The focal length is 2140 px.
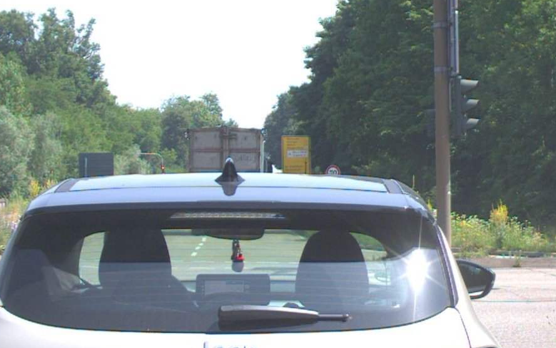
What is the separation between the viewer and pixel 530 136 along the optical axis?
231ft

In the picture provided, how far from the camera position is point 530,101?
7177 centimetres

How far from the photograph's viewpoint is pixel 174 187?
6.82 m

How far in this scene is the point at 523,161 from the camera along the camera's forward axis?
70.2 metres
